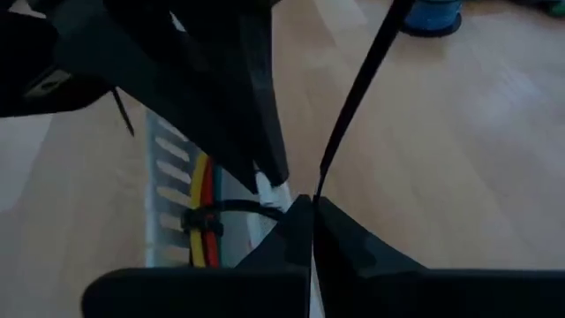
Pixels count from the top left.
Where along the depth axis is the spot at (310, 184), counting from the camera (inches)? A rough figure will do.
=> 7 in.
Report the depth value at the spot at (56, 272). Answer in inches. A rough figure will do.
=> 6 in.
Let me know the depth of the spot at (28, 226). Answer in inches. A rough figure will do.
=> 7 in.
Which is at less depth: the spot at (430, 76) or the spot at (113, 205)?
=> The spot at (113, 205).
